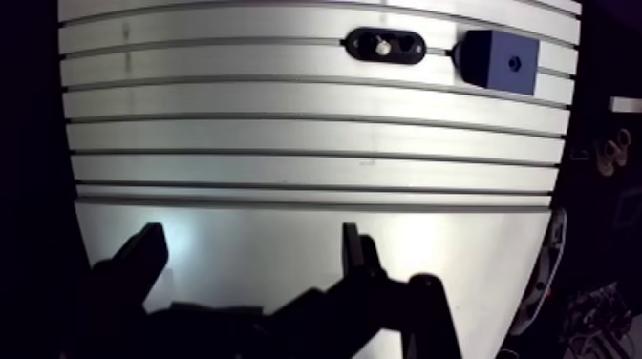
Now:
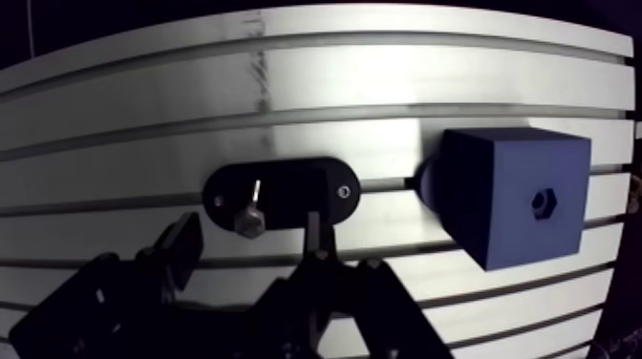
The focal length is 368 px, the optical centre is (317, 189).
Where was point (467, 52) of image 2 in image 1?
out of view
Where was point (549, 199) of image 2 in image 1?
[517, 62]
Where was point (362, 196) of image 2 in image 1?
[425, 54]
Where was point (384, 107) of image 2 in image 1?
[439, 14]
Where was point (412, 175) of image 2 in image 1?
[450, 49]
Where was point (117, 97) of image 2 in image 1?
out of view
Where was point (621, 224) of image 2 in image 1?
[569, 111]
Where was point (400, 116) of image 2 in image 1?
[447, 19]
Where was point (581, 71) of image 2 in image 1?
[545, 15]
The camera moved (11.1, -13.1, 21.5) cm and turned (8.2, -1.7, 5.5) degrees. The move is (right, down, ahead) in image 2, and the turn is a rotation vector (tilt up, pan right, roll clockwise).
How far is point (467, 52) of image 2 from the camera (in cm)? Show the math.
Same point in image 1: out of view, so can't triangulate
Depth by eye ≈ 22.5 cm
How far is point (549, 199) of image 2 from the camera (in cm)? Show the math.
Same point in image 1: (517, 62)
Lens distortion: too large to triangulate
Depth by eye ≈ 18.5 cm
